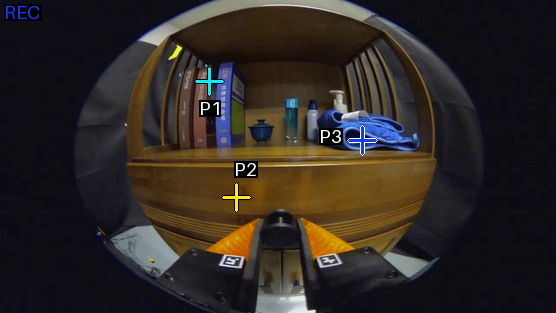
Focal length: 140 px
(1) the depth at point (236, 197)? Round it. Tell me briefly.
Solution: The depth is 14 cm.
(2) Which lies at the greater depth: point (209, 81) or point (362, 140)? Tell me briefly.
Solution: Probably point (209, 81).
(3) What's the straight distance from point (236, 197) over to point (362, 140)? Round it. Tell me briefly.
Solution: Roughly 20 cm in a straight line.
